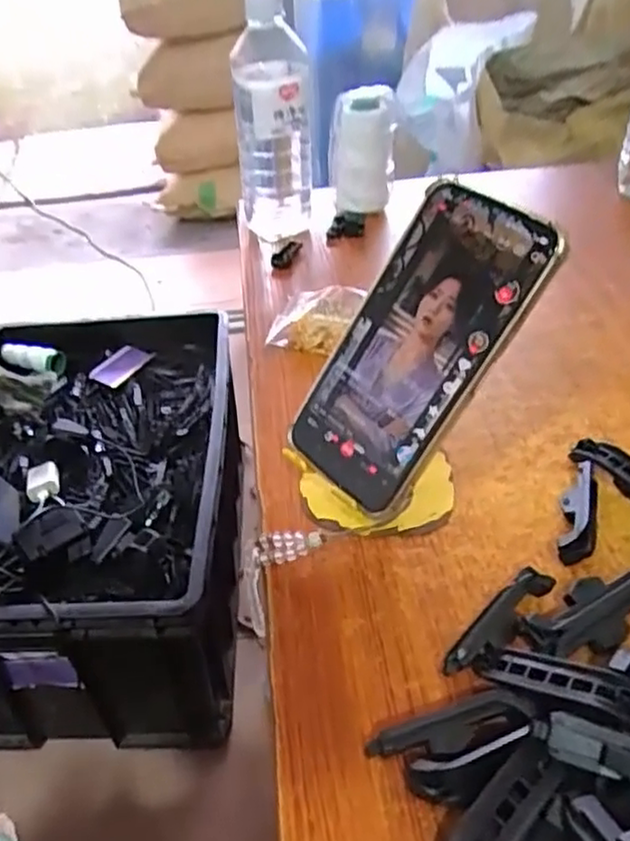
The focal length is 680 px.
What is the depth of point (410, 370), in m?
0.353
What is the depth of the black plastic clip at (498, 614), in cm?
33.5
